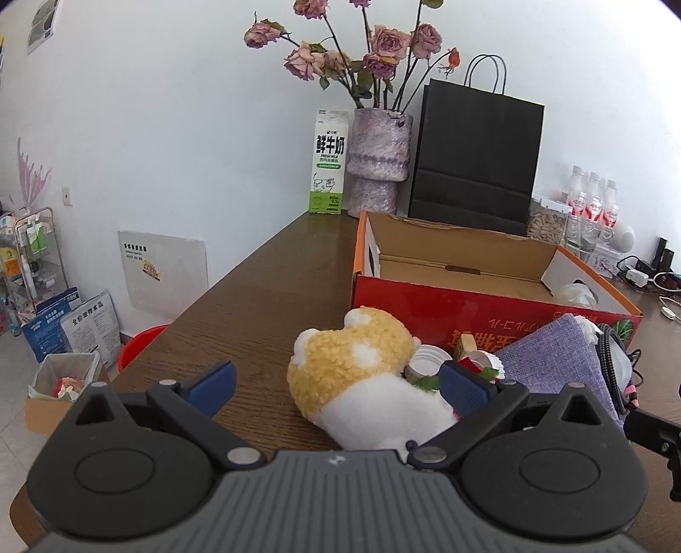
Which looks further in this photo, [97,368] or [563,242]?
[97,368]

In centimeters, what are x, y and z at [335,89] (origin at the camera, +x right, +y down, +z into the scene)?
(-0.5, -46.7, 66.1)

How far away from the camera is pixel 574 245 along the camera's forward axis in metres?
0.54

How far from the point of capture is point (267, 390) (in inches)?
8.84

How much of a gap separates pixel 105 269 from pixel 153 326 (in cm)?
33.0

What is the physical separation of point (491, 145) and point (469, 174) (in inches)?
3.17

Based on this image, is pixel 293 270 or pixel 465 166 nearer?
pixel 293 270

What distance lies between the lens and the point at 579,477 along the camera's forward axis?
40 millimetres

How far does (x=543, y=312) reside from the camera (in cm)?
23.5

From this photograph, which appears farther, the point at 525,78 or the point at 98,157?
the point at 98,157

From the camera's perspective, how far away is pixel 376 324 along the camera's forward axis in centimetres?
21.6

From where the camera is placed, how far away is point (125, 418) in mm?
64

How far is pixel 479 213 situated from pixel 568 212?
0.22 meters

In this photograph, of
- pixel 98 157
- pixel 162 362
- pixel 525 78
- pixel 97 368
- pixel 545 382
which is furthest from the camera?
pixel 98 157

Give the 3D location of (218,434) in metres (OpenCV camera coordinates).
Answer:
(-0.028, 0.035, 0.065)

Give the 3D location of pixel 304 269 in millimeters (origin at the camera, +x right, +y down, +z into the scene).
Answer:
(-44, -20, 425)

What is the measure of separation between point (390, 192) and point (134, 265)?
0.96 metres

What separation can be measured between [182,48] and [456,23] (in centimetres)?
75.5

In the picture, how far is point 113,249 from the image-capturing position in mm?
1021

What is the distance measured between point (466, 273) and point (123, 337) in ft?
4.68

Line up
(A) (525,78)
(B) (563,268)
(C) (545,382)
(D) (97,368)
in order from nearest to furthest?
(C) (545,382) → (B) (563,268) → (A) (525,78) → (D) (97,368)

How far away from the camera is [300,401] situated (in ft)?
0.60

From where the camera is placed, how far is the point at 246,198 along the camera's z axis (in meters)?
0.83
